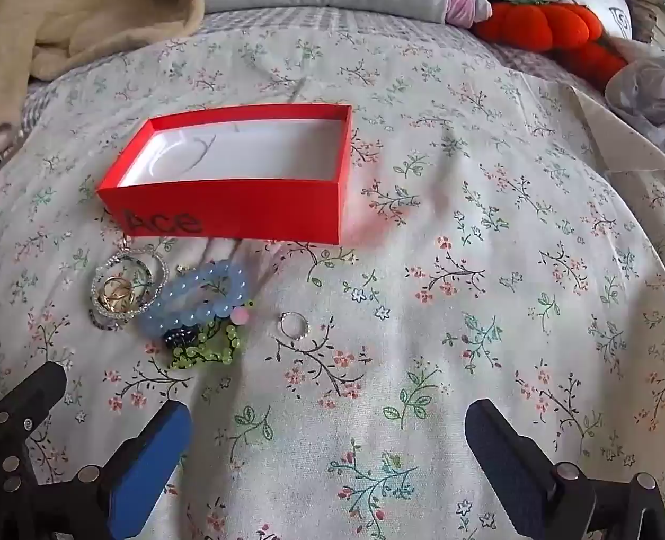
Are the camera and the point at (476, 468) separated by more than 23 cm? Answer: No
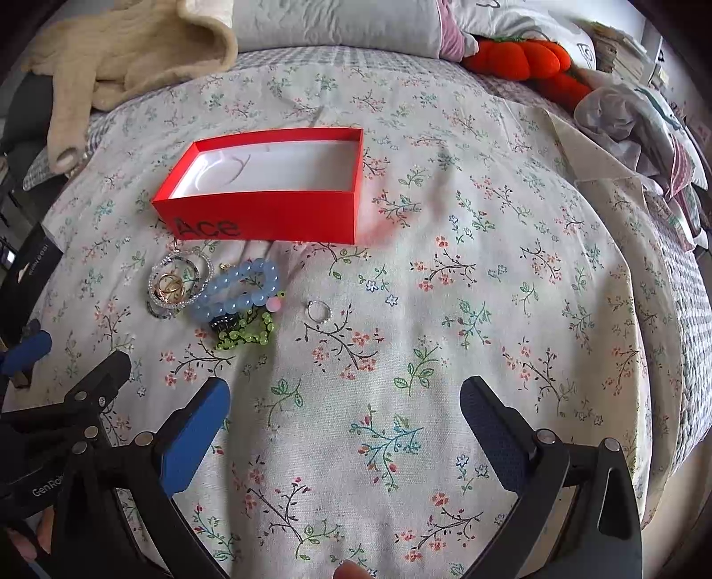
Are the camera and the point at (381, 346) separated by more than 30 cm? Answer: No
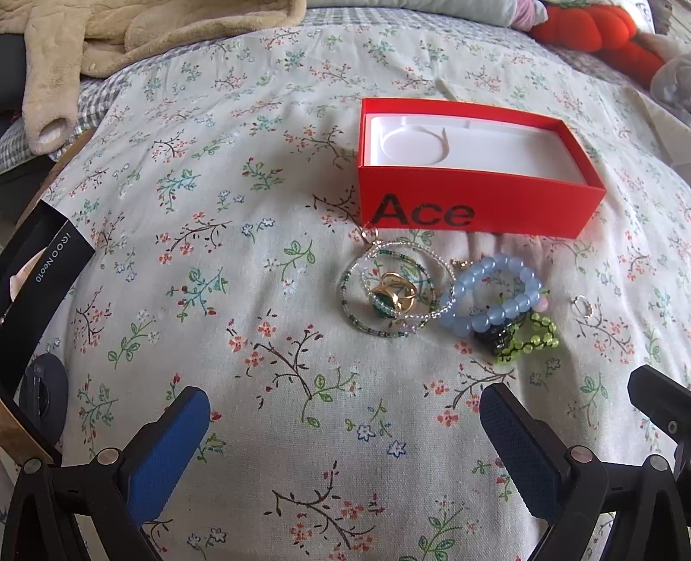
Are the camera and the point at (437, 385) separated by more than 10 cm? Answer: Yes
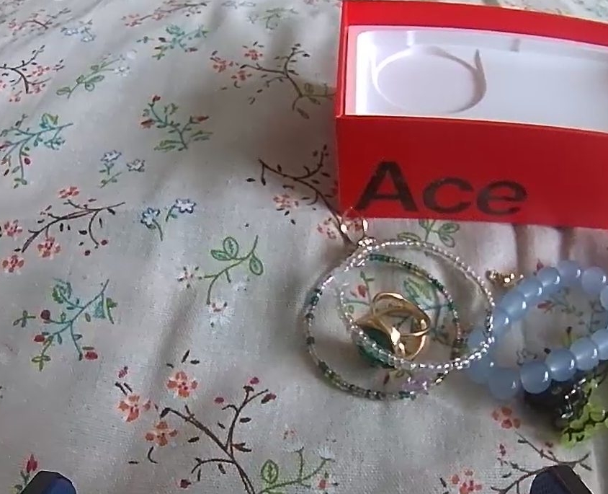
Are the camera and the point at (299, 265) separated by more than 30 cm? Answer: No
